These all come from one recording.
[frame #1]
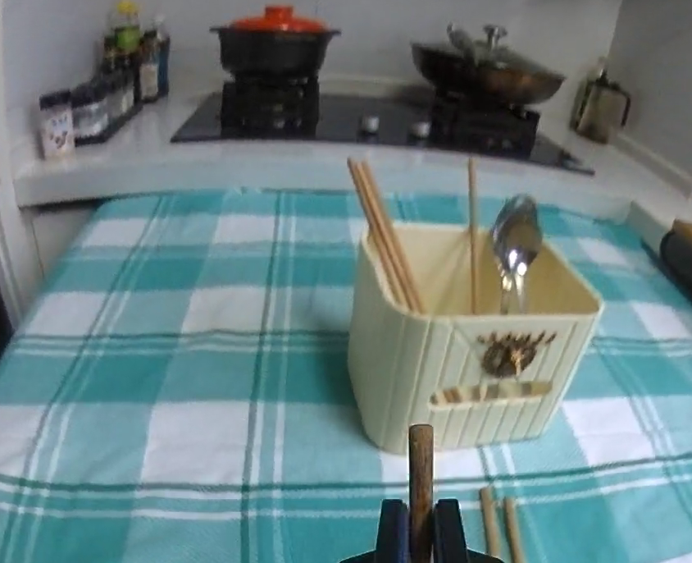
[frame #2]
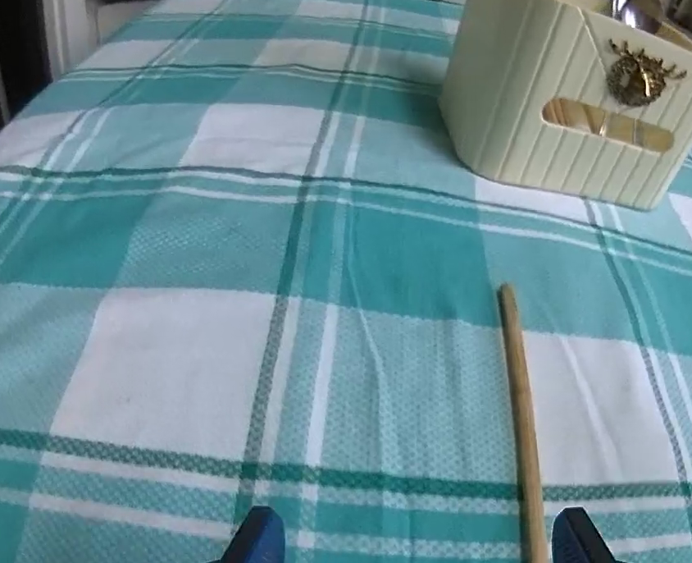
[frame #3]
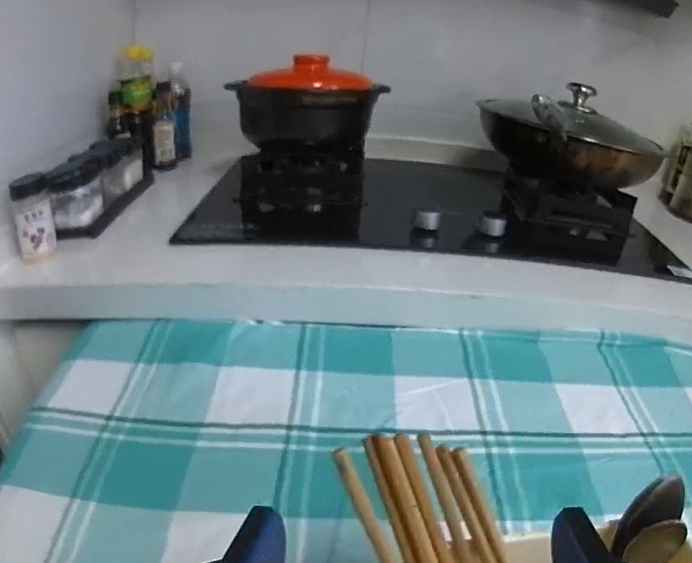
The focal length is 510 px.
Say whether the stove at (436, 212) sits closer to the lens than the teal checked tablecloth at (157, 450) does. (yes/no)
no

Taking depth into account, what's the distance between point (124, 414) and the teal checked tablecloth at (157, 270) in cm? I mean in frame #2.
I'd say 7 centimeters.

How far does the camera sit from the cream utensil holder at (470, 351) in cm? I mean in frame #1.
Roughly 31 centimeters.

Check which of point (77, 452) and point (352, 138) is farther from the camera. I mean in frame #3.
Point (352, 138) is the farther one.

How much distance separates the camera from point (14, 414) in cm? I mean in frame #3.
59 centimeters, roughly.

